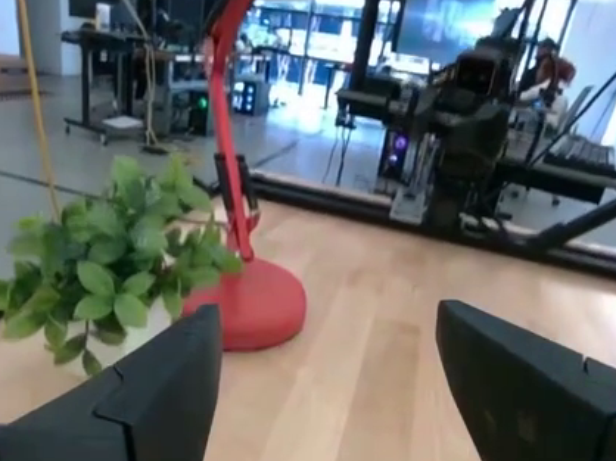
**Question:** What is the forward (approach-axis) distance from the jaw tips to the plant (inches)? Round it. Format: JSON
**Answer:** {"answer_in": 7}

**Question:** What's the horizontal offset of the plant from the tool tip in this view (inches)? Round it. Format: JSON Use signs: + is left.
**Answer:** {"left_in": 5}

